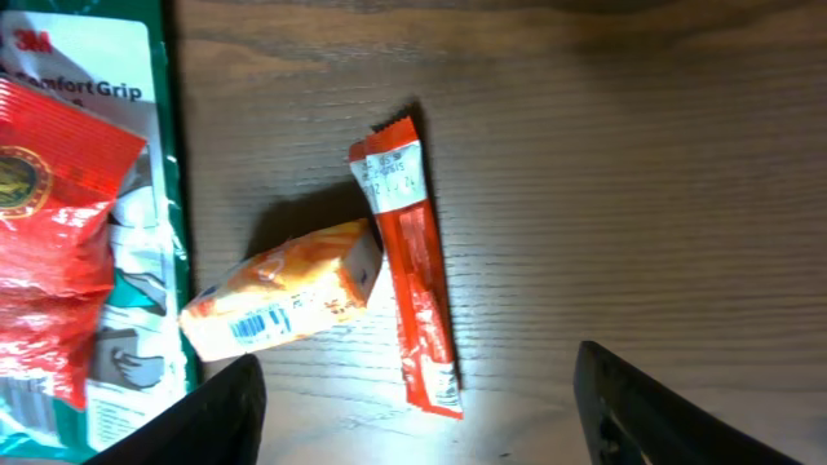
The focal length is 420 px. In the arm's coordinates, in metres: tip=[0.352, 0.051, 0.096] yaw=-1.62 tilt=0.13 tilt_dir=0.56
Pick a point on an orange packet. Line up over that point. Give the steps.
Orange packet: at (293, 291)
Going straight down, the gripper lands at: (426, 245)
Gap right in the picture ≈ -0.047 m
Gap up in the picture ≈ -0.006 m
Picture right, in the arm's axes = (cos(yaw), sin(yaw)) = (cos(-1.62), sin(-1.62)) = (-0.049, -0.999)
Picture up, in the arm's axes = (-sin(yaw), cos(yaw)) = (0.999, -0.049)
Move = gap right × picture right + gap up × picture up = -0.047 × (-0.049, -0.999) + (-0.006) × (0.999, -0.049) = (-0.004, 0.047) m
Goal = tip + move = (0.352, 0.051) + (-0.004, 0.047) = (0.348, 0.098) m
Length of the move = √((-0.004)² + 0.047²) = 0.047 m
Lined up before moving (within 0.02 m)? 0.047 ≥ 0.02, so no
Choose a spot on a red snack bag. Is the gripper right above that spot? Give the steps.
Red snack bag: at (385, 156)
Going straight down, the gripper lands at: (426, 245)
Gap right in the picture ≈ -0.018 m
Gap up in the picture ≈ 0.037 m
Picture right, in the arm's axes = (cos(yaw), sin(yaw)) = (cos(-1.62), sin(-1.62)) = (-0.049, -0.999)
Picture up, in the arm's axes = (-sin(yaw), cos(yaw)) = (0.999, -0.049)
Move = gap right × picture right + gap up × picture up = -0.018 × (-0.049, -0.999) + 0.037 × (0.999, -0.049) = (0.038, 0.016) m
Goal = tip + move = (0.352, 0.051) + (0.038, 0.016) = (0.390, 0.067) m
Length of the move = √(0.038² + 0.016²) = 0.041 m
Lined up (within 0.02 m)? 0.041 ≥ 0.02, so no
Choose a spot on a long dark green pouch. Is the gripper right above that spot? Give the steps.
Long dark green pouch: at (84, 51)
Going straight down, the gripper lands at: (426, 245)
Gap right in the picture ≈ -0.137 m
Gap up in the picture ≈ 0.078 m
Picture right, in the arm's axes = (cos(yaw), sin(yaw)) = (cos(-1.62), sin(-1.62)) = (-0.049, -0.999)
Picture up, in the arm's axes = (-sin(yaw), cos(yaw)) = (0.999, -0.049)
Move = gap right × picture right + gap up × picture up = -0.137 × (-0.049, -0.999) + 0.078 × (0.999, -0.049) = (0.085, 0.133) m
Goal = tip + move = (0.352, 0.051) + (0.085, 0.133) = (0.437, 0.184) m
Length of the move = √(0.085² + 0.133²) = 0.158 m
Lined up (within 0.02 m)? 0.158 ≥ 0.02, so no
